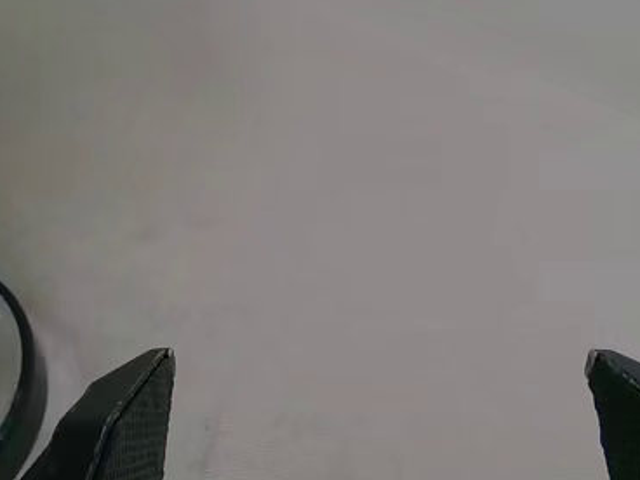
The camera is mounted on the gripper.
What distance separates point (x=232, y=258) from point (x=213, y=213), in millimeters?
20 mm
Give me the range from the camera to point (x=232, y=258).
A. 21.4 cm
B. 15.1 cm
A
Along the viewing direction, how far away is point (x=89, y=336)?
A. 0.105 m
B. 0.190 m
B
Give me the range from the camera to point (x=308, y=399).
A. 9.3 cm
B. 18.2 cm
B
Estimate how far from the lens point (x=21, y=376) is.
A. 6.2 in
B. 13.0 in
A
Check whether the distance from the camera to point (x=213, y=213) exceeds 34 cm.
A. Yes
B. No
B
